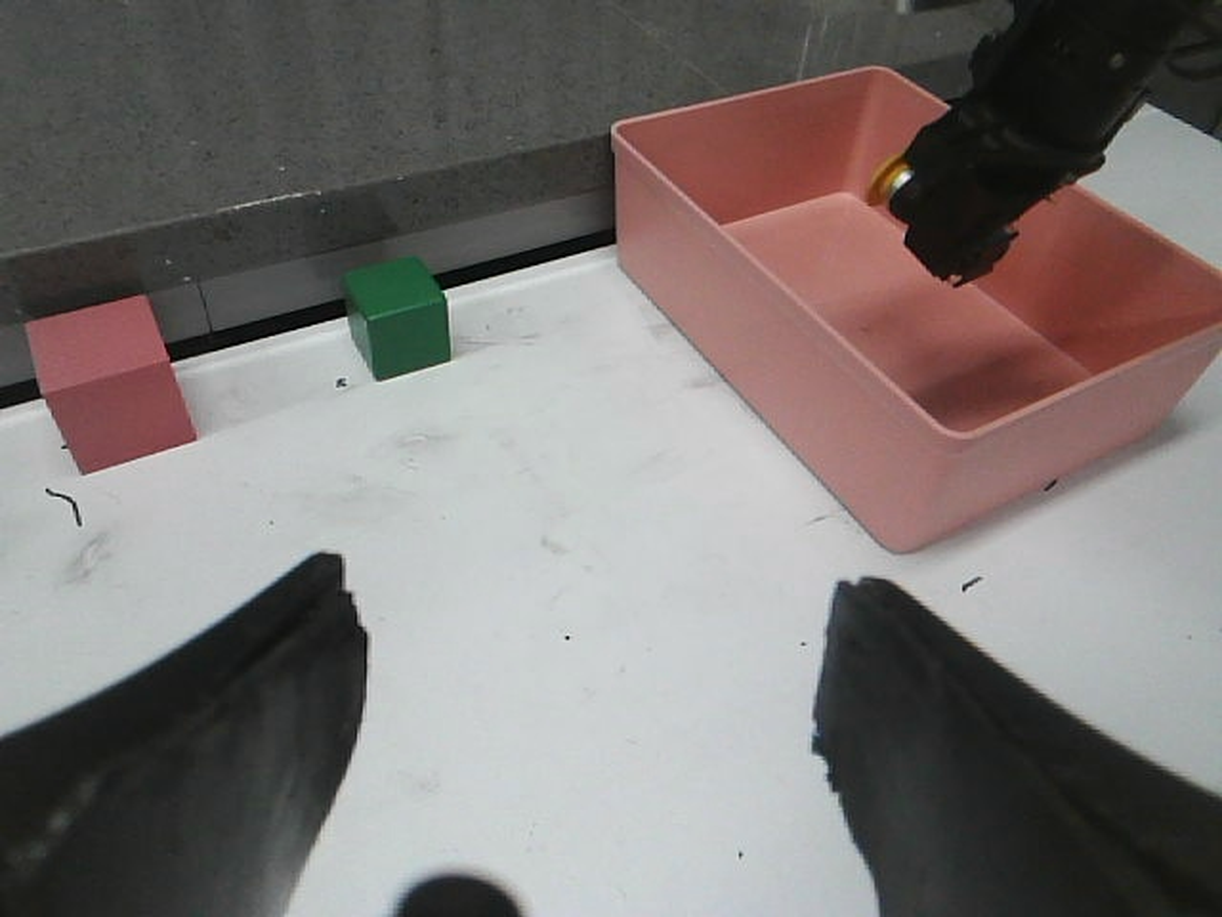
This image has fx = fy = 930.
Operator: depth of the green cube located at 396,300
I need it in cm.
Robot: 54.1 centimeters
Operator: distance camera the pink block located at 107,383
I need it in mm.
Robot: 468 millimeters
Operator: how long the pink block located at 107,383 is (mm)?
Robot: 81 millimeters
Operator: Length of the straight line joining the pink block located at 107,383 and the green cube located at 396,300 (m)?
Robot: 0.153 meters
